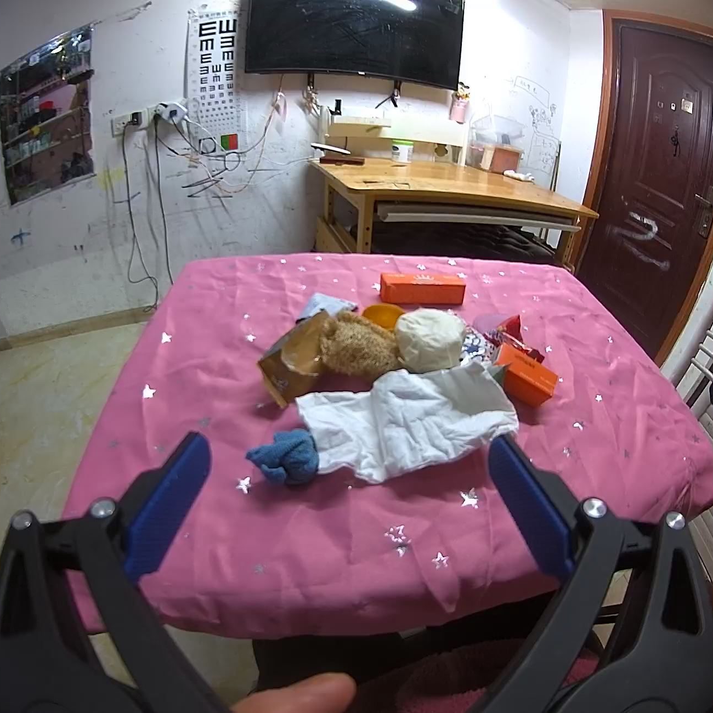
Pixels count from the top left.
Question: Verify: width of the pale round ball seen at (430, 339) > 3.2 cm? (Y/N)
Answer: Y

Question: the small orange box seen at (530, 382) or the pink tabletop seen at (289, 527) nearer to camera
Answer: the pink tabletop

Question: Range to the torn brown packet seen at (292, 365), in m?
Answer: approximately 0.231 m

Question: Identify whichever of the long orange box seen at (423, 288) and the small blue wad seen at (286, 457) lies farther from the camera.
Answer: the long orange box

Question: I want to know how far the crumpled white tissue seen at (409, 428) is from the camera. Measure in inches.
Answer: approximately 7.7 in

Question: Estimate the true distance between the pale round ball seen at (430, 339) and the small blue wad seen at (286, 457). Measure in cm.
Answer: approximately 12.3 cm

